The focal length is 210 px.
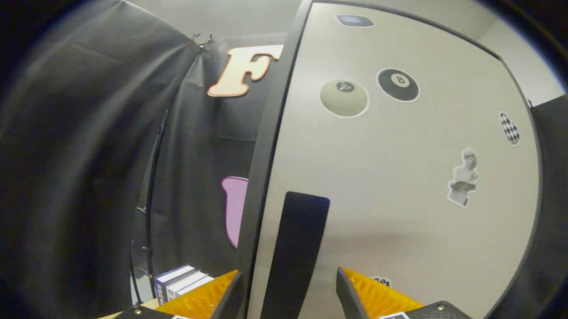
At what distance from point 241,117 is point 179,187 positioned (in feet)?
1.339

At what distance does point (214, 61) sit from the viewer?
86.5 centimetres

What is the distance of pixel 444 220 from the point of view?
13.4 cm

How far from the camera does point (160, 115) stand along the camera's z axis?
78.1cm

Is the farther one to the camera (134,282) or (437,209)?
(134,282)

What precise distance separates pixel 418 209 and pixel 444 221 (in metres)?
0.033

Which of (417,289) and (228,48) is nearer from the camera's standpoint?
(417,289)

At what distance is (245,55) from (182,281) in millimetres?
983

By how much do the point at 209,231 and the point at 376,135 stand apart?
0.722 meters

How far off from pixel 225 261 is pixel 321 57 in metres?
0.766

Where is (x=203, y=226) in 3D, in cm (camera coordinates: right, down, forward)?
(-31.6, 28.4, 70.7)

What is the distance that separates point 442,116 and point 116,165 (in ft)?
3.008

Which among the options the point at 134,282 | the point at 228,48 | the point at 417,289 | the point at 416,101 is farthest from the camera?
the point at 228,48

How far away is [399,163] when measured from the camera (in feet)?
0.507

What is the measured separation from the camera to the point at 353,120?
0.560 ft

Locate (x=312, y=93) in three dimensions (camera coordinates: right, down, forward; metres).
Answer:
(0.026, -0.072, 0.184)

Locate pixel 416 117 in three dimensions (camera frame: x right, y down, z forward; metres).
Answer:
(0.121, -0.051, 0.160)

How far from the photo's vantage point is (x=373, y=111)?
0.556 ft

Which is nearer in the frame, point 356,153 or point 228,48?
point 356,153

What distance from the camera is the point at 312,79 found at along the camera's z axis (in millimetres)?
188

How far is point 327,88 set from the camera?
183mm

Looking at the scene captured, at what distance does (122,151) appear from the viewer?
0.620 meters

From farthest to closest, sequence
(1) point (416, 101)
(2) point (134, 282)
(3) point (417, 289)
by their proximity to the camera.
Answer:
(2) point (134, 282)
(1) point (416, 101)
(3) point (417, 289)
